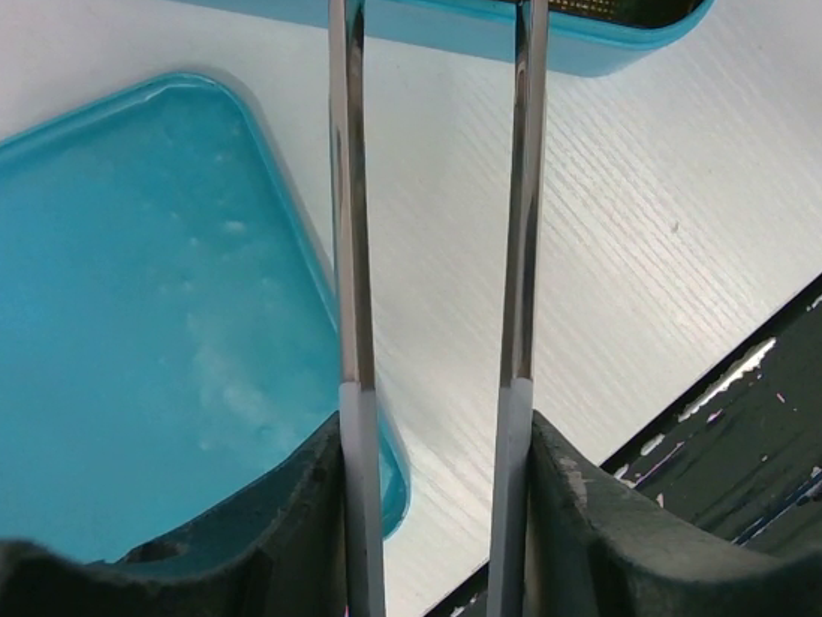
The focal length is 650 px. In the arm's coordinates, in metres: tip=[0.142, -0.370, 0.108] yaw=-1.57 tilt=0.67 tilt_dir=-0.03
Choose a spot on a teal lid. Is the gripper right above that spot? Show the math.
Teal lid: pixel (71, 310)
Going straight down, the gripper lands at: (435, 336)
Error right in the image ~ -0.133 m
Error up in the image ~ 0.012 m
Image right, in the arm's axes = (cos(yaw), sin(yaw)) = (cos(-1.57), sin(-1.57)) = (0.001, -1.000)
Image up, in the arm's axes = (-sin(yaw), cos(yaw)) = (1.000, 0.001)
Move = error right * image right + error up * image up = -0.133 * (0.001, -1.000) + 0.012 * (1.000, 0.001) = (0.012, 0.133) m
Target = tip + move = (0.142, -0.370) + (0.012, 0.133) = (0.154, -0.237) m
Length of the move = sqrt(0.012**2 + 0.133**2) = 0.134 m
Lined up (within 0.02 m)? 0.134 >= 0.02, so no
